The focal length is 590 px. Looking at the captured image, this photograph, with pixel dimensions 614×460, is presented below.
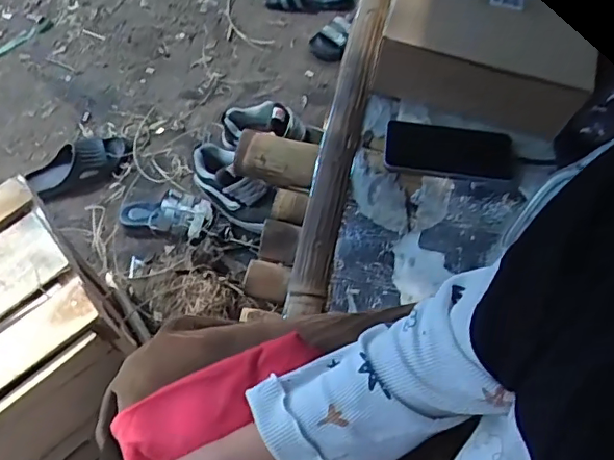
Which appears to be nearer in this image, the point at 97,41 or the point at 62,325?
the point at 62,325

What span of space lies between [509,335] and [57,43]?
1.599 m

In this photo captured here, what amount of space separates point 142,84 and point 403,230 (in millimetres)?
1065

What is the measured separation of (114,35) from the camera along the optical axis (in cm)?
165.1

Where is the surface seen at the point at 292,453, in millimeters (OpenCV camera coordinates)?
(-12, 184, 489)

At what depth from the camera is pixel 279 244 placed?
0.712 m

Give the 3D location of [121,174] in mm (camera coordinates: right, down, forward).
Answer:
(-438, -131, 1395)

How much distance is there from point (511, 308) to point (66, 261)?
62.0 cm

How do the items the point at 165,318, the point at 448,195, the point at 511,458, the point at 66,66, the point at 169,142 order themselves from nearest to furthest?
the point at 511,458 < the point at 448,195 < the point at 165,318 < the point at 169,142 < the point at 66,66

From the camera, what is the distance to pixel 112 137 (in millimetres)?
1452

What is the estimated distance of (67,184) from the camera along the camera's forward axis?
1407 mm

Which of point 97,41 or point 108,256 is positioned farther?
point 97,41

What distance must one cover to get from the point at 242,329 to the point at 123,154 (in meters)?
0.932

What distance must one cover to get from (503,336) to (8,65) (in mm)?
1628

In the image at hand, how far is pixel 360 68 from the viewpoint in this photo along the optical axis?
77.3cm

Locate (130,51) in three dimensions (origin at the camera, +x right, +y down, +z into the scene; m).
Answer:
(-0.490, -0.496, 1.644)

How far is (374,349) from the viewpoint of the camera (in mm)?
492

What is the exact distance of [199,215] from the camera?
49.72 inches

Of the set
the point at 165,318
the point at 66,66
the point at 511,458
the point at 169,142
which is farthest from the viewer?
the point at 66,66

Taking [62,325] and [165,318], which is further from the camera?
[165,318]

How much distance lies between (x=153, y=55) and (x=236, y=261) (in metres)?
0.741

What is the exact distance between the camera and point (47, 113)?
4.961ft

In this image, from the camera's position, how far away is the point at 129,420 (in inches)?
22.86
